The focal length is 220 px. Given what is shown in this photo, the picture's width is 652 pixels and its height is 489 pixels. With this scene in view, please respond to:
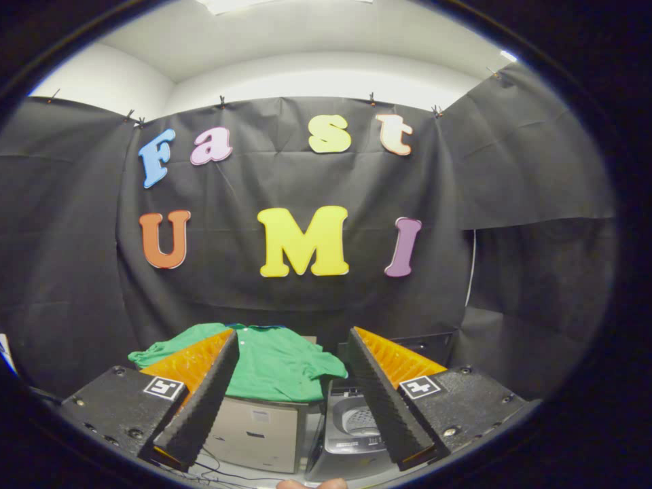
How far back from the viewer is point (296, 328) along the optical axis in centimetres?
89.4

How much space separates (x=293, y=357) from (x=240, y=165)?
0.859 meters

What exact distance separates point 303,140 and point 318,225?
0.458 meters

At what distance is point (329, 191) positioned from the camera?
88.7 centimetres

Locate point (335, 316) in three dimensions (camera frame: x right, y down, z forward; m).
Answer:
(0.047, 0.361, 0.912)

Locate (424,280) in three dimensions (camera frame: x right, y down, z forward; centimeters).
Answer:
(47.5, 18.9, 95.3)

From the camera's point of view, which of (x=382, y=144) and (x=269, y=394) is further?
(x=382, y=144)

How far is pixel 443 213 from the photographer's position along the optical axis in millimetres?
933

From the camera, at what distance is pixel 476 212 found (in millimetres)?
781

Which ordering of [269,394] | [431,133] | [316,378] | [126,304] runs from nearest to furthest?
[269,394], [316,378], [126,304], [431,133]

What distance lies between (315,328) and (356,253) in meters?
0.415

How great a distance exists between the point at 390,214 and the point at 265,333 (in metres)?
0.732

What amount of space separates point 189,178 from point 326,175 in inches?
24.62

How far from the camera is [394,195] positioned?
3.032 feet

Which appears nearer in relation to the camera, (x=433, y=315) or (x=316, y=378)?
(x=316, y=378)

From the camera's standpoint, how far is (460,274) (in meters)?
0.916

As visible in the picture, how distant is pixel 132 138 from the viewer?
2.416 ft

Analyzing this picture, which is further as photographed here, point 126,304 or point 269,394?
point 126,304

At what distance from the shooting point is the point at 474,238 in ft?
2.974

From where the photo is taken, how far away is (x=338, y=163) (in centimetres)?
89.3

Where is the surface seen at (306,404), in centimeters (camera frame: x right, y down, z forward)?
(-1.9, 31.2, 27.3)

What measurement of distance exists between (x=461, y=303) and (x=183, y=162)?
1.581 m

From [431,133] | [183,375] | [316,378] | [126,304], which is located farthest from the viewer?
[431,133]
